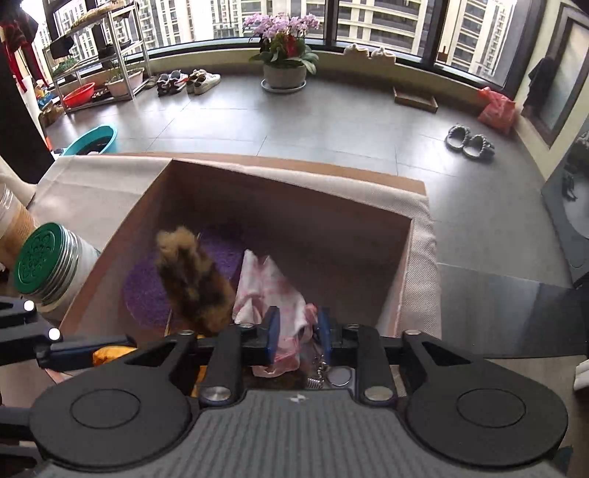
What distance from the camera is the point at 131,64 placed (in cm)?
153.7

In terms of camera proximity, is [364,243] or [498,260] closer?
[364,243]

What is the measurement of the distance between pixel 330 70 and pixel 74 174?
1.75 metres

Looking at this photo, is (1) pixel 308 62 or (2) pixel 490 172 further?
(1) pixel 308 62

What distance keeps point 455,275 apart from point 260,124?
109.3 centimetres

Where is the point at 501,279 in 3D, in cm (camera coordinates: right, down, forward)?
(74.2, 11.7, 79.5)

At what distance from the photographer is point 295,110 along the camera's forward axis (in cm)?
132.6

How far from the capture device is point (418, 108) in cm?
141.1

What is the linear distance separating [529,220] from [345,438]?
143.9 centimetres

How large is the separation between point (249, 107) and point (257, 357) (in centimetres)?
151.9

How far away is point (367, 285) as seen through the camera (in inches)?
8.48

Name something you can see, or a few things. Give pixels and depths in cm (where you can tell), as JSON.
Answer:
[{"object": "pink cloth", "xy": [269, 291]}, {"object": "furry toy", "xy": [191, 283]}, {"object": "box", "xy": [295, 191], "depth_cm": 19.1}, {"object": "potted orchid", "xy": [284, 48], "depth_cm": 124.5}]

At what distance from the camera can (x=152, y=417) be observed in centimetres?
4.4

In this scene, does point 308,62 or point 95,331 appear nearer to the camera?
point 95,331

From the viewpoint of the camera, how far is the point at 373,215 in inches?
7.24

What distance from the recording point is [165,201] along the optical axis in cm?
21.6

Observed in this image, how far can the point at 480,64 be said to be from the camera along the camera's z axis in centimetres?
127.9

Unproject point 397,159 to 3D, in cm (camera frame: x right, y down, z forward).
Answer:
(44.7, -39.5, 112.4)
